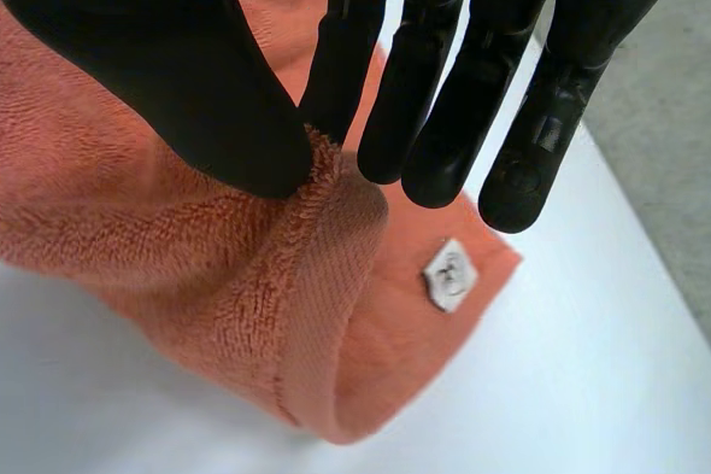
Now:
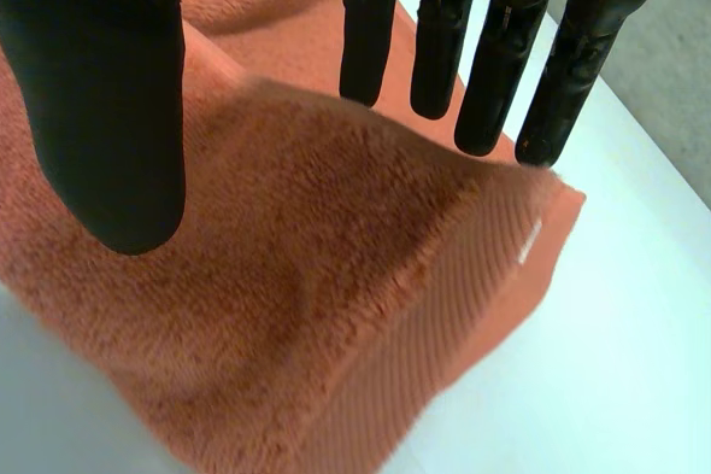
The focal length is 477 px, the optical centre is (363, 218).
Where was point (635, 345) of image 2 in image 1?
[545, 393]
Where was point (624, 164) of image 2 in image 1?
[583, 216]
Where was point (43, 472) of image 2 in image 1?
[13, 466]
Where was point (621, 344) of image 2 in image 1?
[530, 391]
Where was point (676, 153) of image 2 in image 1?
[641, 206]
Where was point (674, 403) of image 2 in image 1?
[568, 447]
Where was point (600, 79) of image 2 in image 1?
[583, 125]
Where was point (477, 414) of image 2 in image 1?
[378, 444]
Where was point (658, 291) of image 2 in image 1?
[582, 343]
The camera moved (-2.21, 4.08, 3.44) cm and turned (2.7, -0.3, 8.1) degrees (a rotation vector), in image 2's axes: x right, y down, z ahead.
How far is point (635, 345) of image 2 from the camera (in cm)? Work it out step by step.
Match in image 1: (545, 393)
Lens distortion: small
Without the rotation = (545, 393) rotated by (-2.7, 0.3, -8.1) degrees = (576, 391)
Shift in x = 576 − 635 = -59 px
Pixels from centre = 576 − 363 = 213 px
Depth = (focal length × move right − pixels from centre × move ahead) / shift = (477 × (-2.21) − 213 × 3.44) / (-59) = (-1054.17 − 732.72) / (-59) = -1786.89 / (-59) = 30.3 cm
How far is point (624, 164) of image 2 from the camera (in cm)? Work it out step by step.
Match in image 1: (583, 216)
Lens distortion: small
Without the rotation = (583, 216) rotated by (-2.7, 0.3, -8.1) degrees = (585, 207)
Shift in y = 207 − 164 = 43 px
Pixels from centre = 207 − 218 = -11 px
Depth = (focal length × move down − pixels from centre × move ahead) / shift = (477 × 4.08 − (-11) × 3.44) / 43 = (1946.16 − (-37.84)) / 43 = 1984 / 43 = 46.1 cm
